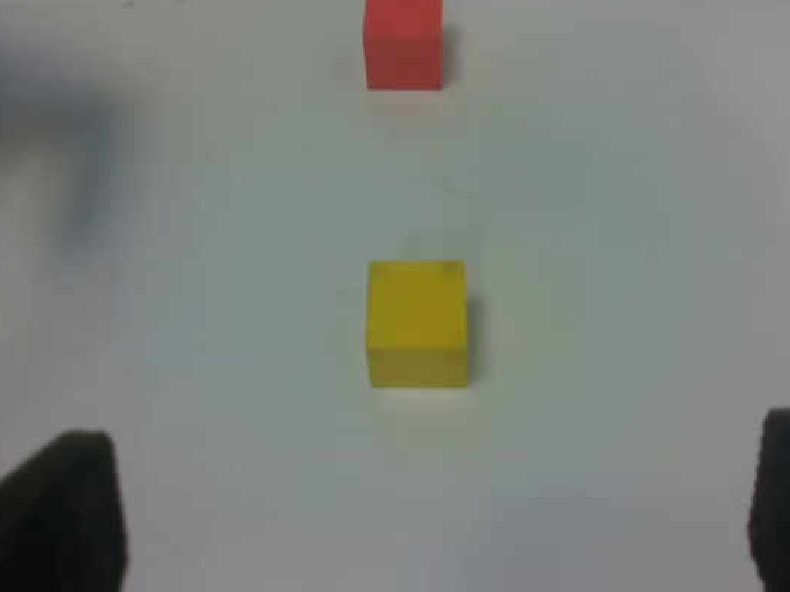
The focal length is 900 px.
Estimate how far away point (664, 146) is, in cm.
45.2
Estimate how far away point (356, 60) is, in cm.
49.7
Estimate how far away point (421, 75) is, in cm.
46.9
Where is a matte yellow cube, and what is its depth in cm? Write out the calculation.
Position in the image: (417, 310)
Opposite edges: (417, 261), (417, 387)
Size in pixels = 387 − 261 = 126 px
Actual size ≈ 5.2 cm
Distance = focal length × actual size ÷ size in pixels = 900 × 5.2 ÷ 126 = 37.1 cm
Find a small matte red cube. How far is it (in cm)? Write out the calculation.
Position in the image: (403, 11)
Opposite edges: (363, 35), (442, 35)
Size in pixels = 442 − 363 = 79 px
Actual size ≈ 3.9 cm
Distance = focal length × actual size ÷ size in pixels = 900 × 3.9 ÷ 79 = 44.4 cm
